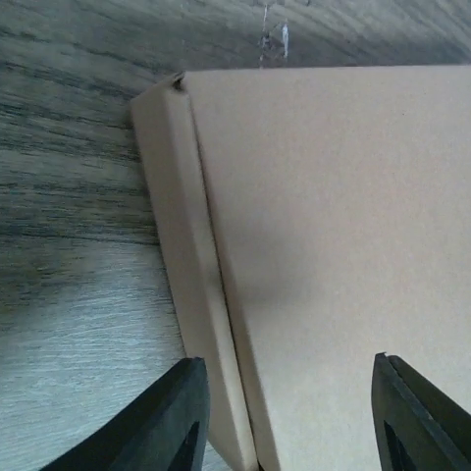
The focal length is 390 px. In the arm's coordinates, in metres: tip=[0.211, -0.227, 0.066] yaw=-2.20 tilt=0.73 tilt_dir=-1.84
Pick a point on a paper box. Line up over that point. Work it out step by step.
Paper box: pixel (340, 210)
Where the gripper would land: (257, 357)
Gap right in the picture ≈ 0.039 m
Gap up in the picture ≈ 0.037 m
Picture right, in the arm's axes = (cos(yaw), sin(yaw)) = (cos(-2.20), sin(-2.20)) = (-0.589, -0.808)
Picture up, in the arm's axes = (-sin(yaw), cos(yaw)) = (0.808, -0.589)
Move = gap right * picture right + gap up * picture up = 0.039 * (-0.589, -0.808) + 0.037 * (0.808, -0.589) = (0.007, -0.053) m
New position = tip + move = (0.211, -0.227) + (0.007, -0.053) = (0.218, -0.280) m
Length of the move = sqrt(0.007^2 + (-0.053)^2) = 0.053 m
Lined up already (within 0.02 m)? 0.053 >= 0.02, so no
